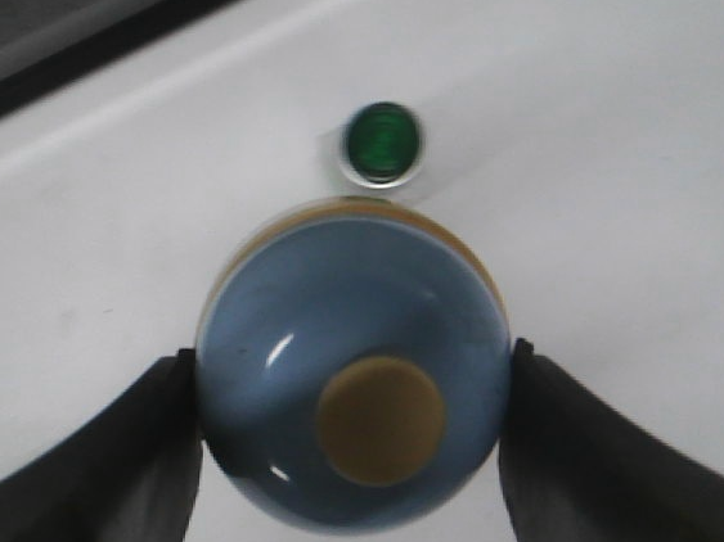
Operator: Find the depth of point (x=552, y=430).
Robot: 0.095 m
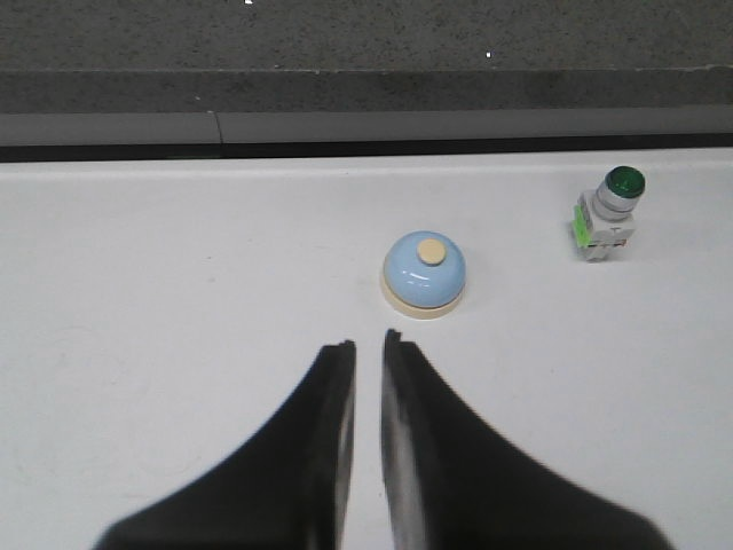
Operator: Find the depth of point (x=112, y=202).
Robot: 0.445 m
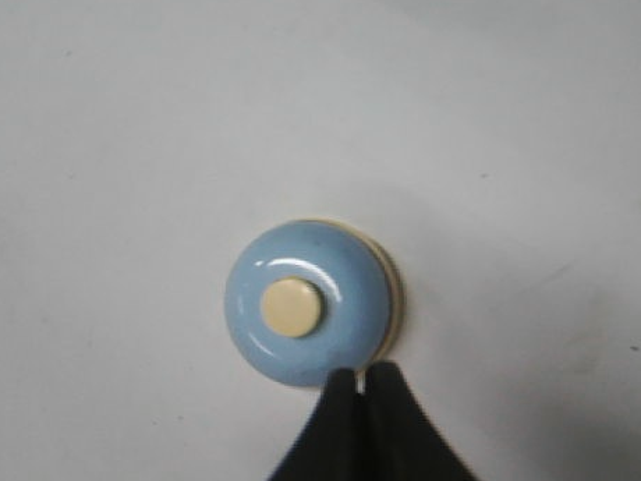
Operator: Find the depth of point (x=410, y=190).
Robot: 0.259 m
